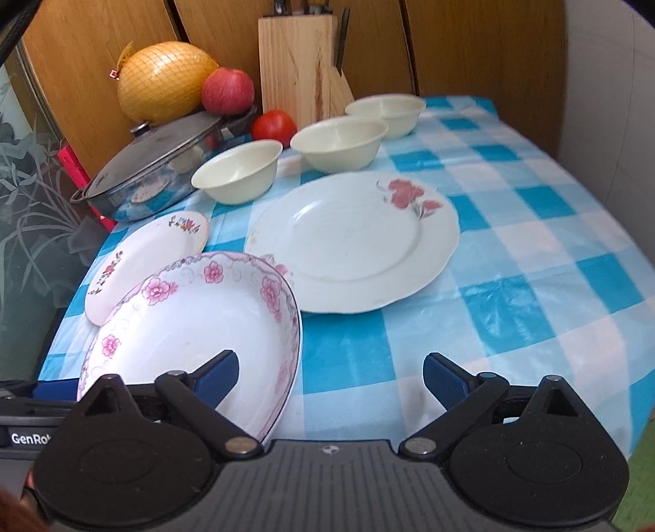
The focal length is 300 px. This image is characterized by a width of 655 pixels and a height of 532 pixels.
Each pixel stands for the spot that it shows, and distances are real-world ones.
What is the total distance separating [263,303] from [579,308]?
8.81 inches

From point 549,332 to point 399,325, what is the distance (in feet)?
0.338

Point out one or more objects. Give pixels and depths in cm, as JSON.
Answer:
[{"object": "checked cloth", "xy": [552, 228], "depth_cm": 21.5}, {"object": "red-flowered plate", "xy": [357, 242], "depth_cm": 23.9}, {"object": "table", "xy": [532, 253], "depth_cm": 20.3}, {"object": "wooden knife block", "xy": [300, 70], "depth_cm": 36.5}, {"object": "tomato", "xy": [273, 125], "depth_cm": 39.0}]

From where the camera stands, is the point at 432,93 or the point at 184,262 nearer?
the point at 184,262

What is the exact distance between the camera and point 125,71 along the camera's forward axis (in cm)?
28.7

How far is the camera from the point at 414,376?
164 millimetres

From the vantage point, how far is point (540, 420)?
56mm

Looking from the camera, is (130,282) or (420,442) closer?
(420,442)

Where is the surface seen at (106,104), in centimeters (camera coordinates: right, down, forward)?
(-45.9, -36.9, 41.4)

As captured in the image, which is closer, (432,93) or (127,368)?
(127,368)

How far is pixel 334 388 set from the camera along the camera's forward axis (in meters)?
0.169

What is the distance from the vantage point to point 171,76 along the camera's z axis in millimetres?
315

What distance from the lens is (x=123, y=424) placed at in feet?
0.173

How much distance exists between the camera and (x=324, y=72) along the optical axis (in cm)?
36.6

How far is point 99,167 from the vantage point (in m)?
0.520

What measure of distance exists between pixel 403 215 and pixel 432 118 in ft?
0.936

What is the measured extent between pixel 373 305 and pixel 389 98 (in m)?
0.370

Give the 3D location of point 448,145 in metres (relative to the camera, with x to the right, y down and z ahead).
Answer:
(0.152, -0.180, 0.345)
